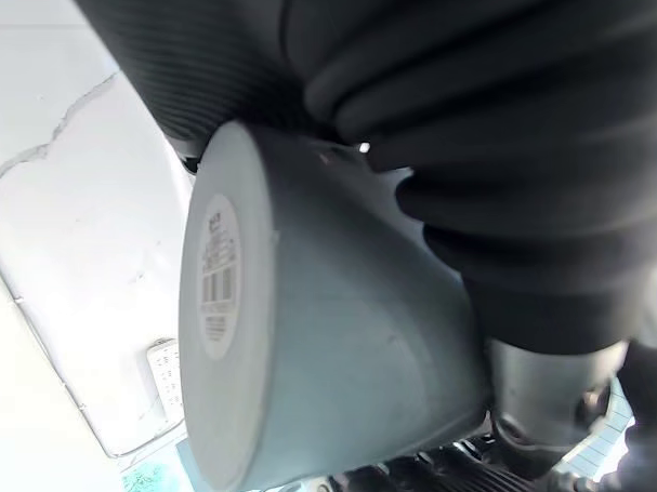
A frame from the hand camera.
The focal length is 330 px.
**Question:** How far apart are point (21,150) and the label @ (213,275) in real space, point to point in inches?
**Answer:** 22.0 in

**Question:** In this image, which is closer: point (580,381) or the label @ (213,275)?
**Answer:** Point (580,381)

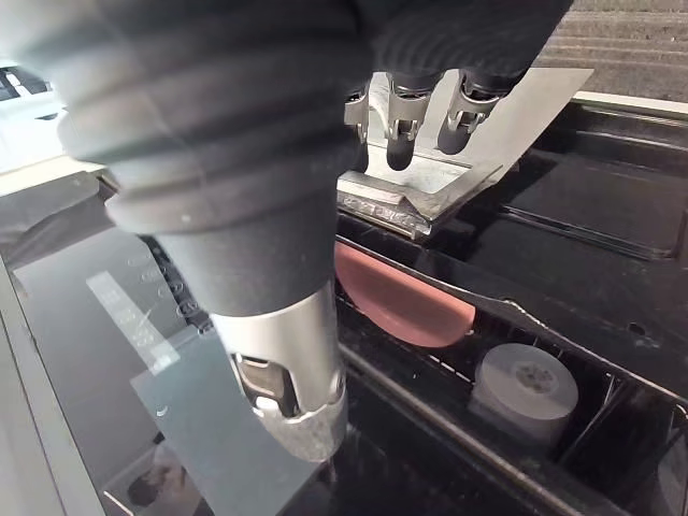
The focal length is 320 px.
**Question:** How far apart are point (360,44) and point (301,358) in real space, point to point in inches?
**Answer:** 2.3 in

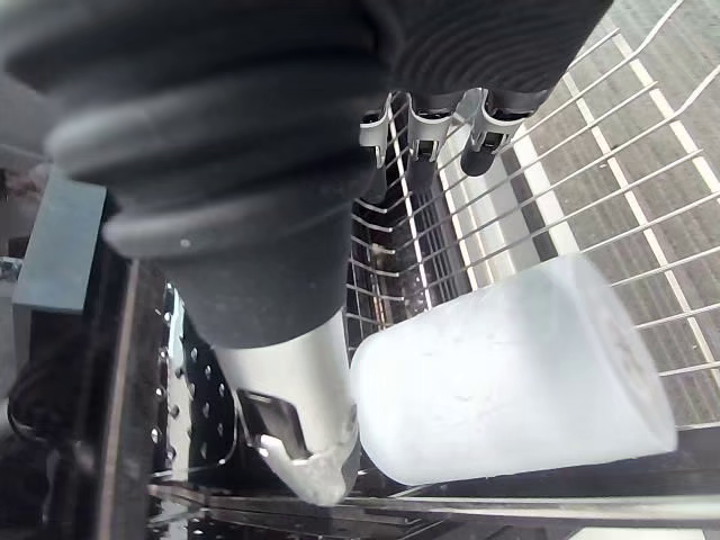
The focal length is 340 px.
**Question:** How far apart are point (327,257) and point (536,372) in real space, point to point in inches?
**Answer:** 3.4 in

